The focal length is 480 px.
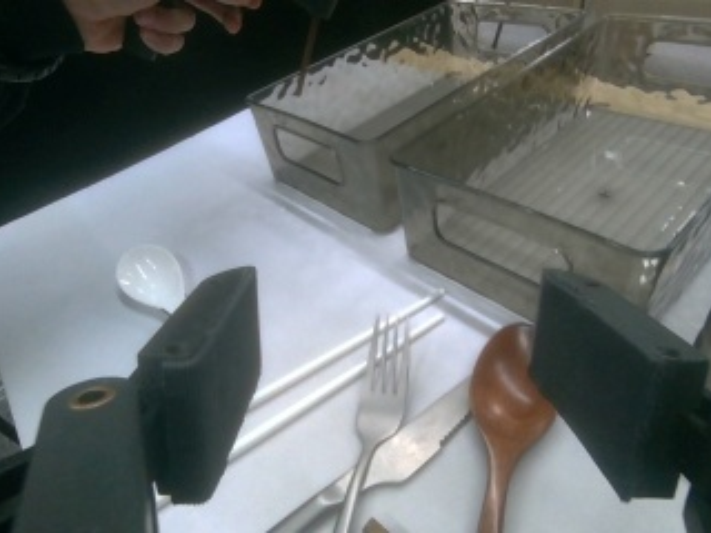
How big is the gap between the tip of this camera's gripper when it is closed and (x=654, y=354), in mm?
57

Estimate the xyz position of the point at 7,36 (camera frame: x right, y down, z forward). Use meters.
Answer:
(-0.195, -0.129, 0.267)

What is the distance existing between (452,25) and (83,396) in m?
0.546

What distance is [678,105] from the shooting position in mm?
389

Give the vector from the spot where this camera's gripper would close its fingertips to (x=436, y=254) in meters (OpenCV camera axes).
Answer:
(0.043, -0.014, 0.191)

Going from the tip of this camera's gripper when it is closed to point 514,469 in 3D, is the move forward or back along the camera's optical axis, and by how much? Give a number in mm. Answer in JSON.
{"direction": "forward", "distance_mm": 103}

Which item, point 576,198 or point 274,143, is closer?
point 576,198

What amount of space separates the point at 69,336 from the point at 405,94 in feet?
1.278

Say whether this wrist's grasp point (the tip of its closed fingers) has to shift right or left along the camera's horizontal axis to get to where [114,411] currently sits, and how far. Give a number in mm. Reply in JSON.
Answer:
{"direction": "left", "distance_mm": 39}

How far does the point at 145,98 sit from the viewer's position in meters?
1.125

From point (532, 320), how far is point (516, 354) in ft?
0.141

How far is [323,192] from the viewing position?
0.385 meters

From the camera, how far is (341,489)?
0.217 metres

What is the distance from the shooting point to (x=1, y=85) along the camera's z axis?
278 millimetres

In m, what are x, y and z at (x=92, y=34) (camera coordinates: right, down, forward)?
(-0.164, -0.144, 0.297)

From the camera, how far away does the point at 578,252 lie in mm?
216

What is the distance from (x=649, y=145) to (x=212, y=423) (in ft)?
1.353

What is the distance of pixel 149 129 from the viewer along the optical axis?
1157 mm

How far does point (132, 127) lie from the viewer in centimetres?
114.7

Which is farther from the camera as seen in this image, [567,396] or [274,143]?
[274,143]

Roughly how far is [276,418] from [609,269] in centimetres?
17.8

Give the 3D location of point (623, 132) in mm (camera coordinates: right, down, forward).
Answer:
(220, -111, 396)

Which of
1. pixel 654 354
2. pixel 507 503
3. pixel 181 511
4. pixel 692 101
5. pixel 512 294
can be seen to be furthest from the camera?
pixel 692 101

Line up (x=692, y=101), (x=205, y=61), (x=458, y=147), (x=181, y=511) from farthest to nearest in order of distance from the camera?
(x=205, y=61) > (x=692, y=101) > (x=458, y=147) > (x=181, y=511)

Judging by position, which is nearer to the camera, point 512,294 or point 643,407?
point 643,407

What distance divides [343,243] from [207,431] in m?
0.290

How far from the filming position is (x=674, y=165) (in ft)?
1.156
